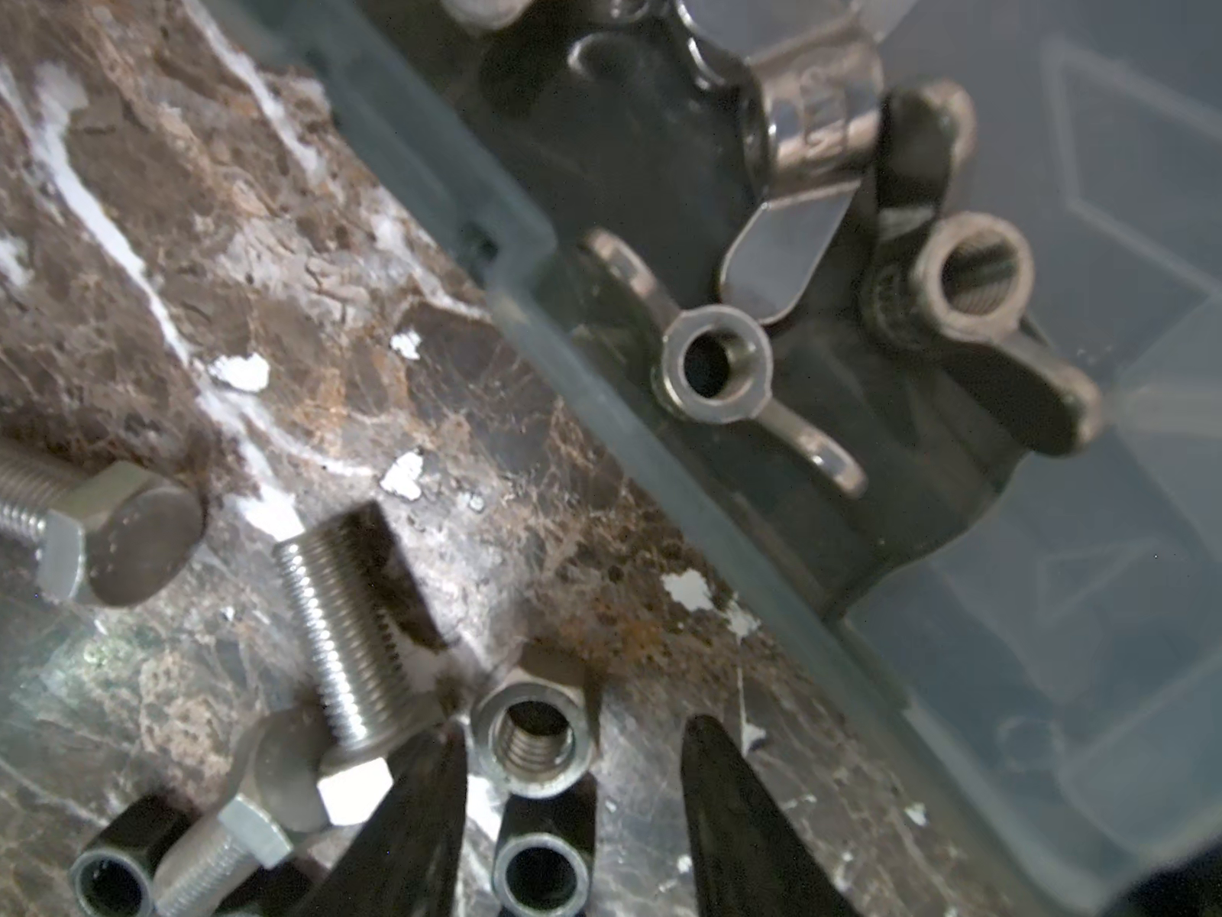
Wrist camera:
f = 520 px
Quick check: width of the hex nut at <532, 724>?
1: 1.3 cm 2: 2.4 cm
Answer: 2
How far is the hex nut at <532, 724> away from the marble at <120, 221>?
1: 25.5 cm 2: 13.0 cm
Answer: 2
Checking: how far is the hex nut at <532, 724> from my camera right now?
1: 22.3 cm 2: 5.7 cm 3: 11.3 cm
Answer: 3
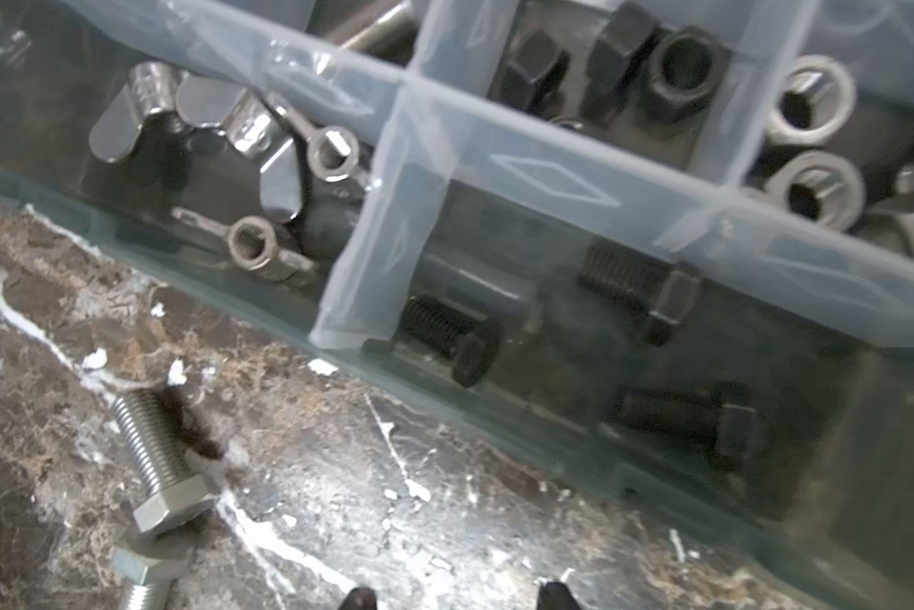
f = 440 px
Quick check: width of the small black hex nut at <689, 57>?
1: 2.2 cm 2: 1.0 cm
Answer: 1
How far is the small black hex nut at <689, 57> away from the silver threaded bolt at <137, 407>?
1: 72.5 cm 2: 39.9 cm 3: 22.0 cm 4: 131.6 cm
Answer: 3
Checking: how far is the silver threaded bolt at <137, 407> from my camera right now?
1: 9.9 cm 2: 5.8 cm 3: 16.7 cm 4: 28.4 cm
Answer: 3
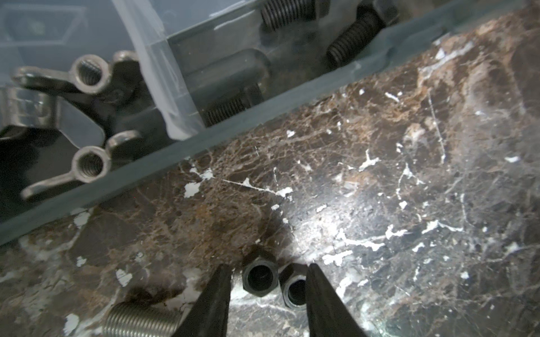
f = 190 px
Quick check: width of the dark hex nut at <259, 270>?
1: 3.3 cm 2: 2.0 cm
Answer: 2
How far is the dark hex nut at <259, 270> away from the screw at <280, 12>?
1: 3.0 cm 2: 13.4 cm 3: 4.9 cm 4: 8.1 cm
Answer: 2
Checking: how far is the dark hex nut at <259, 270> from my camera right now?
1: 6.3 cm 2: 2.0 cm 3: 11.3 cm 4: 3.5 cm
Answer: 3
